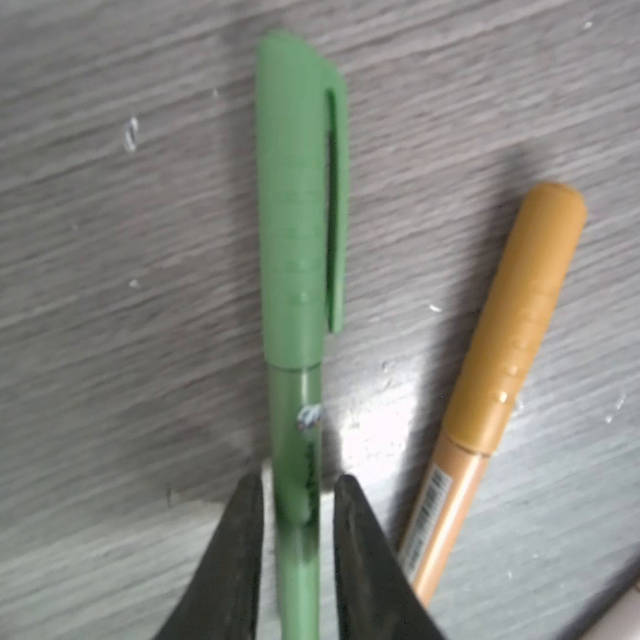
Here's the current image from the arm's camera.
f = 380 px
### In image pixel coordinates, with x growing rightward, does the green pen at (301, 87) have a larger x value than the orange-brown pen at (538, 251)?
No

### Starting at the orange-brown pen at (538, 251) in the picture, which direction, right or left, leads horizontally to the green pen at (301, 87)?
Left

